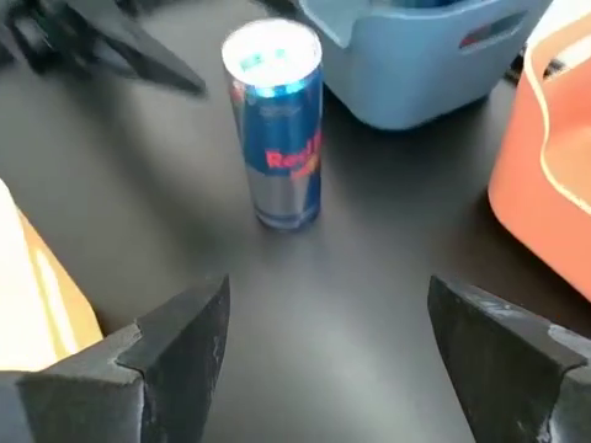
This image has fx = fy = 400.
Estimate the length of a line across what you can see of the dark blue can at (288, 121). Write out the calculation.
True span ≈ 4.8 cm
Endpoints: (238, 131), (320, 116)
Span in the image = √((320 − 238)² + (131 − 116)²) = 83 px
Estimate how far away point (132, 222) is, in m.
0.32
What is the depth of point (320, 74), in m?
0.21
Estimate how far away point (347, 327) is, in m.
0.26
